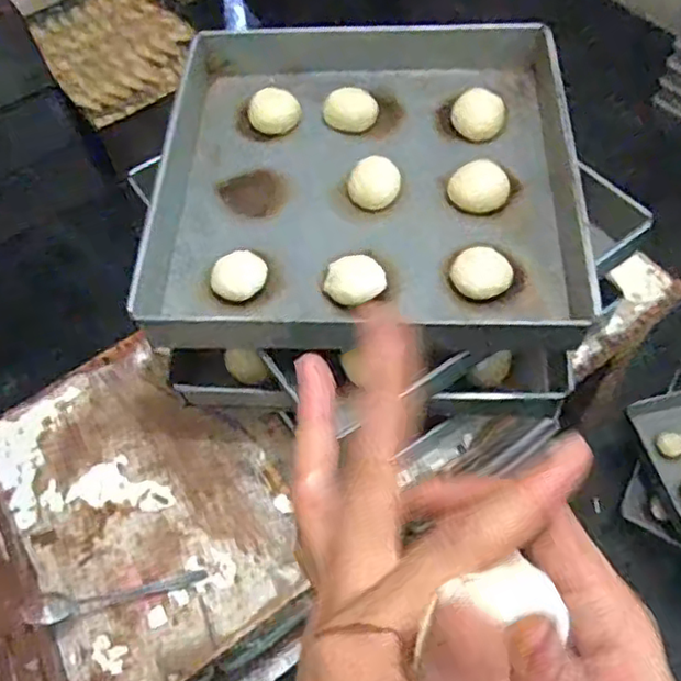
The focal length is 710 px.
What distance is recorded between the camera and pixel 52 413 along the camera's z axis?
87.6 cm

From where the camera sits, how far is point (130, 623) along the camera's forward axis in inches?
28.94

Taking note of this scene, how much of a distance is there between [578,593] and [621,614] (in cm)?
1.5

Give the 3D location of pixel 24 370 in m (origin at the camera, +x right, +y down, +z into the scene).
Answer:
(-0.883, 0.084, 1.981)

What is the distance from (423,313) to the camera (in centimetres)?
67.6

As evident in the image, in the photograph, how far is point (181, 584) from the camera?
0.751 metres

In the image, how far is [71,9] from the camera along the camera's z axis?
254.3 cm

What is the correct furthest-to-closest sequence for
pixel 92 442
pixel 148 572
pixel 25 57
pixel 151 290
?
pixel 25 57, pixel 92 442, pixel 148 572, pixel 151 290

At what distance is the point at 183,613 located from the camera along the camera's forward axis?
0.738 meters

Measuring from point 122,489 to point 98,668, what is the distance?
18.9 cm

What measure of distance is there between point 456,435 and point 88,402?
0.452 metres

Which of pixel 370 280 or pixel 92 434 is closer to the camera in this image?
pixel 370 280

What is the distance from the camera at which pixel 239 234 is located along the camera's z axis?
29.64 inches

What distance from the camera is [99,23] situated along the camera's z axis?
2.478 metres

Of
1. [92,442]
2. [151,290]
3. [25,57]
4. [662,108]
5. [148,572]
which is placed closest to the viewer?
[151,290]

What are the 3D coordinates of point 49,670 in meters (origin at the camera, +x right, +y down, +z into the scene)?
(-0.286, 0.324, 0.696)

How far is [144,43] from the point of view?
2370mm

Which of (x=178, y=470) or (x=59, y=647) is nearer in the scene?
(x=59, y=647)

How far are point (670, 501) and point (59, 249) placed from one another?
1705 millimetres

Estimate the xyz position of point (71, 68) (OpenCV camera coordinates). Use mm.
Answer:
(-881, -892, 2324)

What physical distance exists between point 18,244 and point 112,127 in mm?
501

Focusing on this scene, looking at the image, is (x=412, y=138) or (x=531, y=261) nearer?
(x=531, y=261)

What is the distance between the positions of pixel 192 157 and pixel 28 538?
0.463 metres
